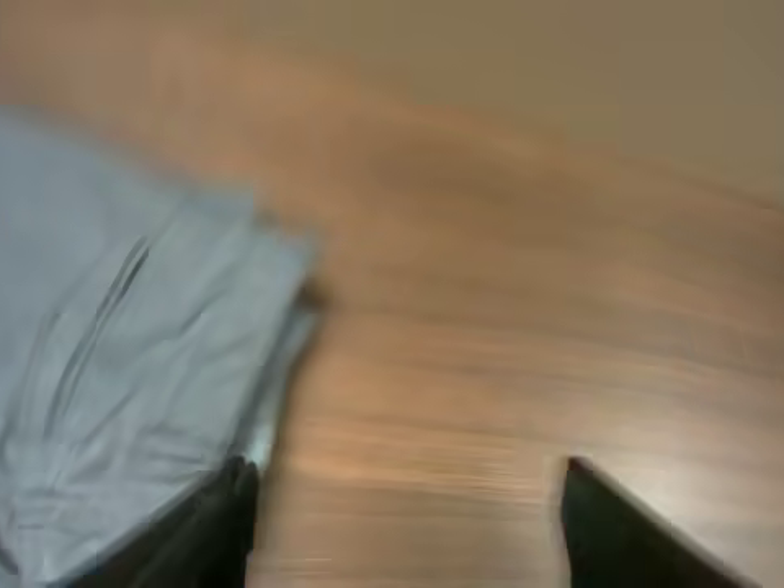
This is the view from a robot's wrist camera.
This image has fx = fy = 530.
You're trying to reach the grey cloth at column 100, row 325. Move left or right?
Left

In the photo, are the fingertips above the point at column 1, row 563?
Yes

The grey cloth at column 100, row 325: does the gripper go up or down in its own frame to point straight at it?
Down

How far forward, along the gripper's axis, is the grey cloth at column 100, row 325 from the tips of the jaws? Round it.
21 centimetres

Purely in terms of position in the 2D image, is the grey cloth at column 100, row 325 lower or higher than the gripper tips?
Higher

